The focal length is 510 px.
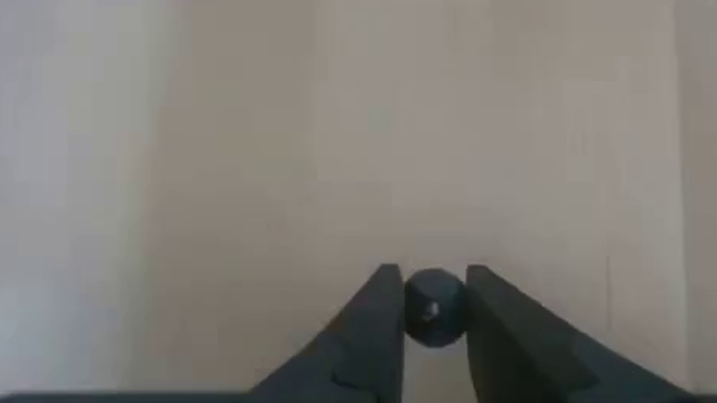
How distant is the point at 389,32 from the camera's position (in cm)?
13.7

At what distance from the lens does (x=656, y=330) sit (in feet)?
0.381

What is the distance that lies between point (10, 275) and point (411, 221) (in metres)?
0.110

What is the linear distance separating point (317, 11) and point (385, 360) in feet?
0.345

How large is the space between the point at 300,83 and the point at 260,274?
0.170 ft

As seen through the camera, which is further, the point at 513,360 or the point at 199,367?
the point at 199,367

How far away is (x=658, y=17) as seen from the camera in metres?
0.127

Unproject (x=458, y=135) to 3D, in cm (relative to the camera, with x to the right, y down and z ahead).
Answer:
(2.6, -1.7, 13.0)

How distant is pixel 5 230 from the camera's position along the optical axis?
0.477 feet

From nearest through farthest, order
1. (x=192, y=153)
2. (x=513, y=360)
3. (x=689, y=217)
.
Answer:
(x=513, y=360)
(x=689, y=217)
(x=192, y=153)

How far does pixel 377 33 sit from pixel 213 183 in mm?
60

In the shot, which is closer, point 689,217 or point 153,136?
point 689,217

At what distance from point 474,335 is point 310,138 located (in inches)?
2.71

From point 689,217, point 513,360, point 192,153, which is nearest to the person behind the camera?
point 513,360

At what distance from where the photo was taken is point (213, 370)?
0.131m

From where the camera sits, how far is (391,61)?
0.136 meters

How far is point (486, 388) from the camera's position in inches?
3.40

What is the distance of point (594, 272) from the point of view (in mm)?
120

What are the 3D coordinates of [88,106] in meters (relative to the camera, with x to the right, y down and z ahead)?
(-0.075, -0.026, 0.147)

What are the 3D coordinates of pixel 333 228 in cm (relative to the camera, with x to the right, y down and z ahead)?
(-0.6, 0.7, 13.2)

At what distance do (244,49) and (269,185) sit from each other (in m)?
0.039

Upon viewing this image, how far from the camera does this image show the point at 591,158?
0.124 meters
